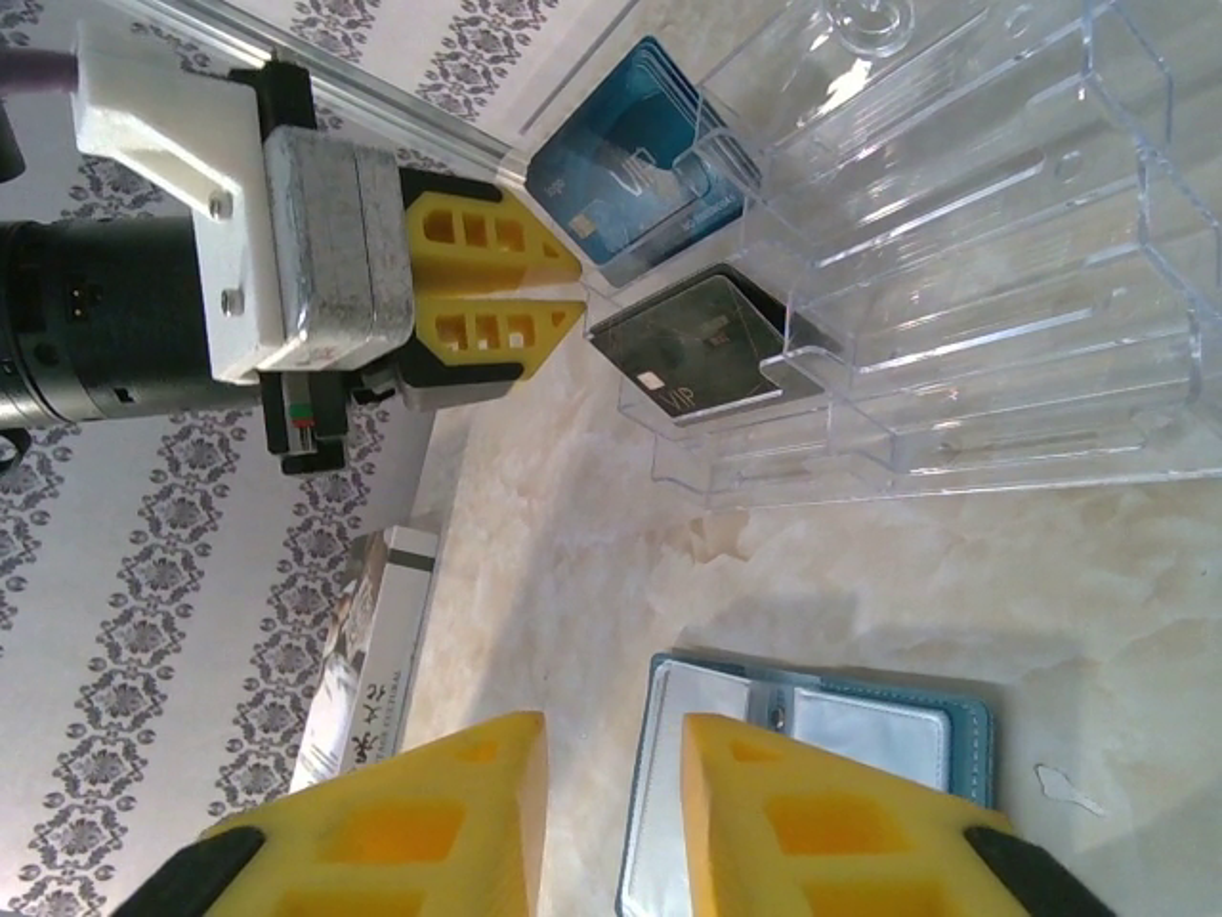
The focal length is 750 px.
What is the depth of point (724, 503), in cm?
31.7
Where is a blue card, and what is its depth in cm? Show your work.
Position in the image: (621, 180)
Opposite edges: (582, 105), (701, 238)
Span in pixels = √((701 - 582)² + (238 - 105)²) = 178 px
Real span ≈ 5.7 cm
Distance = focal length · real span / span in pixels = 750 · 5.7 / 178 = 24.0 cm
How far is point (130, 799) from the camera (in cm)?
67.8
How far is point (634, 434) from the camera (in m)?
0.402
